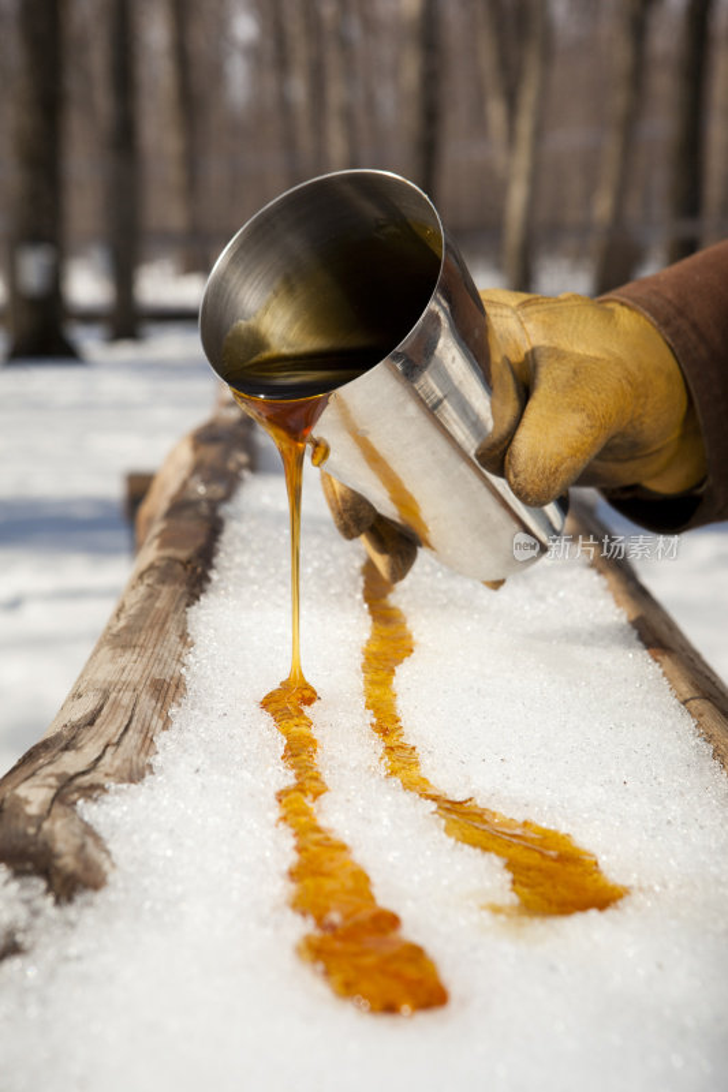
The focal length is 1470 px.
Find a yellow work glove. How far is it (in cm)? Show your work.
Pixel: (566, 410)
Endpoints: (336, 522), (675, 361)
Span in pixels = sqrt((675 - 336)^2 + (522 - 361)^2) = 375 px
Real span ≈ 14.2 cm
Depth = focal length * real span / span in pixels = 1470 * 14.2 / 375 = 55.7 cm
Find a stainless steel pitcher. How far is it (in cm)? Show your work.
Pixel: (377, 359)
Endpoints: (279, 199), (512, 572)
Span in pixels = sqrt((512 - 279)^2 + (572 - 199)^2) = 440 px
Real span ≈ 15.8 cm
Depth = focal length * real span / span in pixels = 1470 * 15.8 / 440 = 52.8 cm
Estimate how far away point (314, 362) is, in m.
0.530
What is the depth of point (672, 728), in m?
0.535
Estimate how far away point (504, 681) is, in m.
0.569
